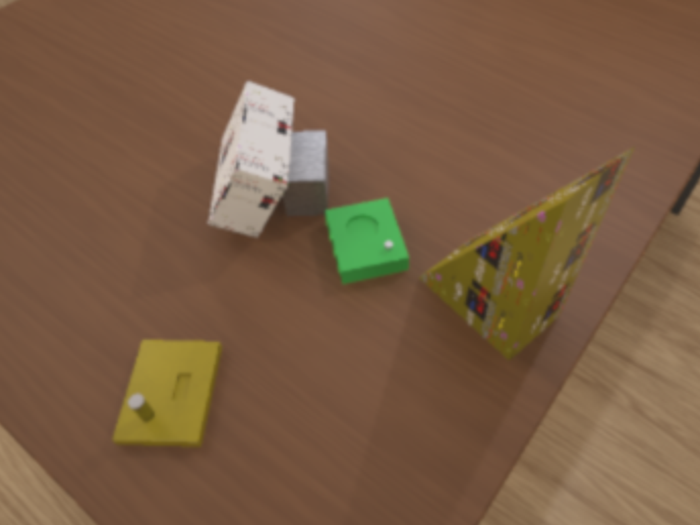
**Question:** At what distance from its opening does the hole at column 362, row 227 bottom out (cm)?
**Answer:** Approximately 0.4 centimeters

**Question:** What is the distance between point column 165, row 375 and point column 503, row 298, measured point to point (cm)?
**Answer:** Approximately 25.4 centimeters

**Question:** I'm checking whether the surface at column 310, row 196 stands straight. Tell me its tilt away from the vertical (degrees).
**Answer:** Approximately 0 deg

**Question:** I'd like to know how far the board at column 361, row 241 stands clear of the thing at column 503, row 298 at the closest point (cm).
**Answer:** Approximately 1.2 centimeters

